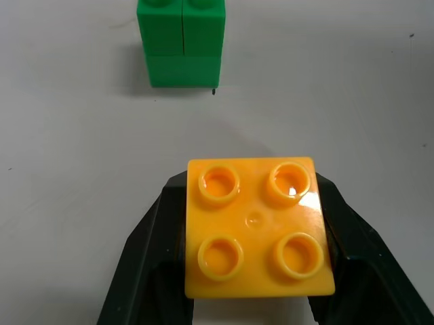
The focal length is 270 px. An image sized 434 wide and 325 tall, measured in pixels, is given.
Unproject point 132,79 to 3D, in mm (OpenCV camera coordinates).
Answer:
(-40, -40, 125)

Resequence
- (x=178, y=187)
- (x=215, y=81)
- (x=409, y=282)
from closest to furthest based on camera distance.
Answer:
1. (x=409, y=282)
2. (x=178, y=187)
3. (x=215, y=81)

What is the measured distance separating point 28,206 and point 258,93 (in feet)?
0.341

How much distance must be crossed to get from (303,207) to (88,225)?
2.89 inches

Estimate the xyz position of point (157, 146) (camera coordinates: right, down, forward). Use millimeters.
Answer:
(-25, -7, 110)

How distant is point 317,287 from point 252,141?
65 mm

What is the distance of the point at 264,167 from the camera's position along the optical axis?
0.073 m

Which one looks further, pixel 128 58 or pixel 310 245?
pixel 128 58

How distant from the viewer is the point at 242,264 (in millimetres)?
60

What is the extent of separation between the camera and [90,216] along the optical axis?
0.315ft

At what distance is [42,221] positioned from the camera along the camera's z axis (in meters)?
0.095

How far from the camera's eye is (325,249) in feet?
0.211

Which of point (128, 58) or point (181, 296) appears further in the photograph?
point (128, 58)

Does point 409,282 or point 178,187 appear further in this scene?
point 178,187

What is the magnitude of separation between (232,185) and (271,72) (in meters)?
0.081

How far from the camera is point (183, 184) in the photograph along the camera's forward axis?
8.3 centimetres

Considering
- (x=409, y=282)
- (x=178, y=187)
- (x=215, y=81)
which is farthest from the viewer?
(x=215, y=81)

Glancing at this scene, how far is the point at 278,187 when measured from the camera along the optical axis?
0.236 ft

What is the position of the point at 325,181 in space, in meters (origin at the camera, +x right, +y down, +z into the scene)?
(0.035, 0.006, 0.085)

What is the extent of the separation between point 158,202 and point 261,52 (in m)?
0.098

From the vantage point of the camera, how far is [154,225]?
6.7 cm

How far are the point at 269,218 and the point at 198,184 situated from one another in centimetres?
2.0

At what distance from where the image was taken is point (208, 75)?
0.389 ft
